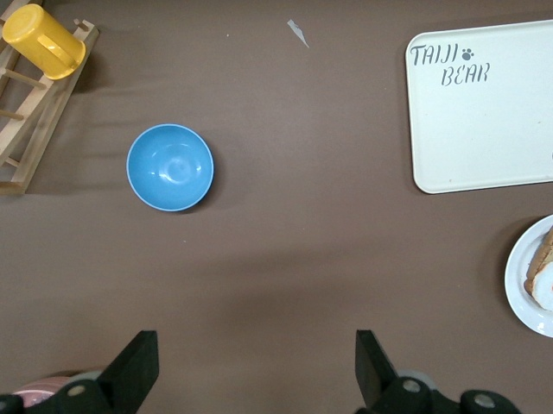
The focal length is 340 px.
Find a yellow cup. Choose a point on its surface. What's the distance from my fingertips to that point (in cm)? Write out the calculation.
Where the fingertips would meet: at (258, 337), depth ≈ 16.4 cm
Yellow cup: at (41, 38), depth ≈ 44.2 cm
Ahead = object depth - fingertip depth = 44.2 - 16.4 = 27.8 cm
Right of the fingertips ≈ -30.6 cm
Down from the fingertips ≈ -29.2 cm
Distance = sqrt(ahead^2 + right^2 + down^2) = sqrt(27.8^2 + (-30.6)^2 + (-29.2)^2) = 50.6 cm
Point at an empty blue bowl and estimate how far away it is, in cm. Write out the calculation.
Pixel: (170, 167)
Edge pixels: (126, 168), (213, 168)
Apparent size = 213 - 126 = 87 px
Real size ≈ 13.3 cm
Distance from the camera = focal length * real size / apparent size = 340 * 13.3 / 87 = 52.0 cm
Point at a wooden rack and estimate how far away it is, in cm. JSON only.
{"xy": [36, 116], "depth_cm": 54.7}
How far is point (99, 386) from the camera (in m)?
0.109
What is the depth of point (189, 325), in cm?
59.3
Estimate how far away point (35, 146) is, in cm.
55.0
